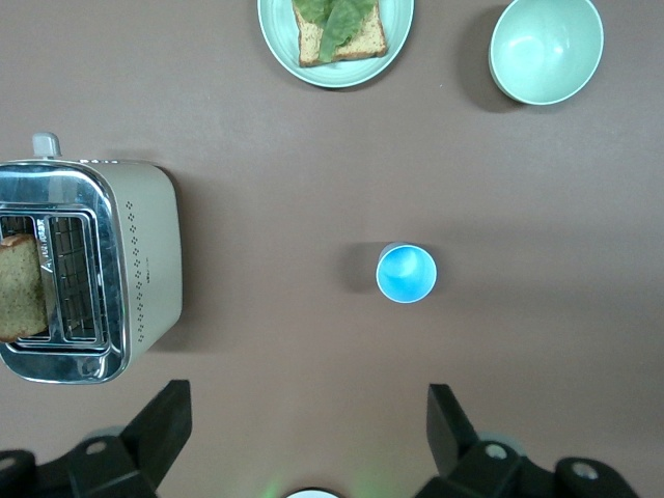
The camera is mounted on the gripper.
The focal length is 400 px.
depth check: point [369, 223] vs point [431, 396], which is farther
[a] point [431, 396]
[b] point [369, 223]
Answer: [b]
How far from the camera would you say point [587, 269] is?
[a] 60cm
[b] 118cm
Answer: [a]
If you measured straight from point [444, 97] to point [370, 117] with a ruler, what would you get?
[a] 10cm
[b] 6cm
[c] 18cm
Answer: [a]
